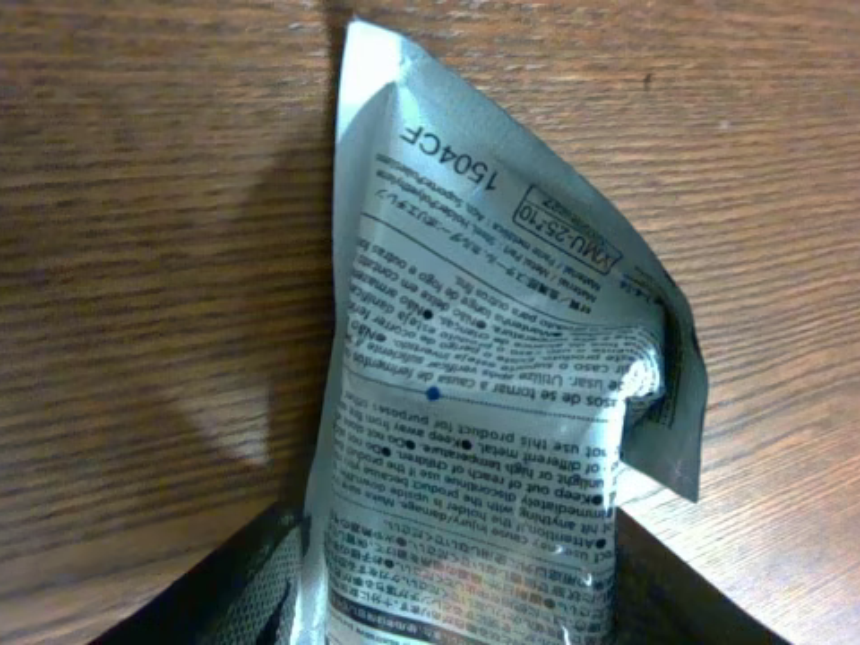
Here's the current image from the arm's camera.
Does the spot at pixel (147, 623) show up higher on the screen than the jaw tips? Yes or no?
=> no
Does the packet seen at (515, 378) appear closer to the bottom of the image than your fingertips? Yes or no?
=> no
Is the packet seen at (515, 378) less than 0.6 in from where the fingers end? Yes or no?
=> no
